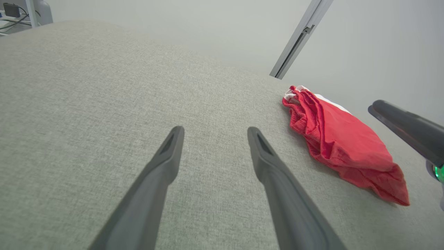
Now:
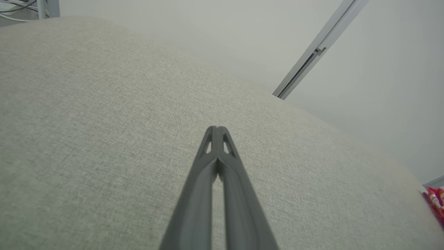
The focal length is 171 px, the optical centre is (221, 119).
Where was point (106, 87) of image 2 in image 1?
[113, 73]
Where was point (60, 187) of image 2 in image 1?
[89, 149]
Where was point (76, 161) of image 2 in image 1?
[99, 129]
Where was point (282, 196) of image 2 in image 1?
[281, 150]
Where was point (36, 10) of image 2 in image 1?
[28, 24]
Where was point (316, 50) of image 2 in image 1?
[305, 29]
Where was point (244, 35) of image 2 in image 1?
[233, 22]
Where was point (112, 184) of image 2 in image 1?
[132, 145]
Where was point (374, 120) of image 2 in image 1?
[370, 91]
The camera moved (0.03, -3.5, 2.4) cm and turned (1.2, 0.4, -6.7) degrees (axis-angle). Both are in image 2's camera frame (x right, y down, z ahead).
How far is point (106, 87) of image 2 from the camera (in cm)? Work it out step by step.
Same point in image 1: (113, 73)
Lens distortion: small
Corrected for the turn = (113, 73) rotated by (-1.2, -0.4, 6.7) degrees = (118, 64)
Shift in y = 64 - 87 = -23 px
Pixels from centre = 64 - 119 = -55 px
Depth = (focal length × move down - pixels from centre × move ahead) / shift = (171 × (-3.5) - (-55) × 2.4) / (-23) = (-598.5 - (-132)) / (-23) = -466.5 / (-23) = 20.3 cm
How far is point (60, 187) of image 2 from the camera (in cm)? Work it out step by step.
Same point in image 1: (89, 149)
Lens distortion: too large to triangulate
Depth by eye ≈ 12.0 cm
